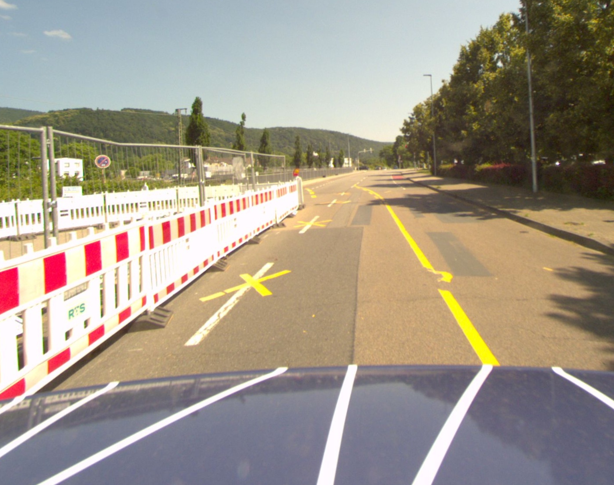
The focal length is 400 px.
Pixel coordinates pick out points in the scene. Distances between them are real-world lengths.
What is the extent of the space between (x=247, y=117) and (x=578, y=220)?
26443 mm

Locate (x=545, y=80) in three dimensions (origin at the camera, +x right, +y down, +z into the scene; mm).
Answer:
(7871, -5238, 11605)

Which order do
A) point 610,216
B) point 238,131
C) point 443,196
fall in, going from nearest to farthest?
point 610,216 → point 443,196 → point 238,131

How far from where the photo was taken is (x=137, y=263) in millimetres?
4294

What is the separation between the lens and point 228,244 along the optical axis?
7.28 m

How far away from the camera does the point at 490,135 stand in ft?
75.7

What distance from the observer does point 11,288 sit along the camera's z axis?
9.43 feet

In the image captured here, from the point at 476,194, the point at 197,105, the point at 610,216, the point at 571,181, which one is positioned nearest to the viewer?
the point at 610,216

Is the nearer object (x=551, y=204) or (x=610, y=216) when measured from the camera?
(x=610, y=216)

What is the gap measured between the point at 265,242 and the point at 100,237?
5.59 meters

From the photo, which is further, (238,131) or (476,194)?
(238,131)

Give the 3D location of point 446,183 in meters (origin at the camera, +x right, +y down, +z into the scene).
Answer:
(9.10, -3.75, 24.81)

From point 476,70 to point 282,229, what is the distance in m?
21.2

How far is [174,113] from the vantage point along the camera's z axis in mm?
47803

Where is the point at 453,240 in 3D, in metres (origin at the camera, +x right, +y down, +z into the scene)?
(3.16, -0.05, 8.38)

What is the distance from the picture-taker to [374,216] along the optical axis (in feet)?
40.9

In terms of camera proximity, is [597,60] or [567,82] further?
[567,82]

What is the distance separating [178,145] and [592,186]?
1787 inches

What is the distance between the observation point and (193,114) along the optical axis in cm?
2391

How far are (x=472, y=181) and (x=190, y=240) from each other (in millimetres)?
22521

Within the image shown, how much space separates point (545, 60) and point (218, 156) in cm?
1258

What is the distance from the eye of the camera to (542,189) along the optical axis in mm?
14620

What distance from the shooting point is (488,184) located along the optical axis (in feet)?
68.4
